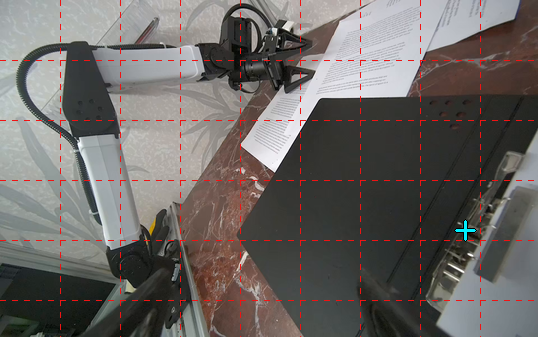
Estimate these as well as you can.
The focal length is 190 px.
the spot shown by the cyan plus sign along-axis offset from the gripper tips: 6 centimetres
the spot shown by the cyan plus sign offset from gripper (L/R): Right 18 centimetres
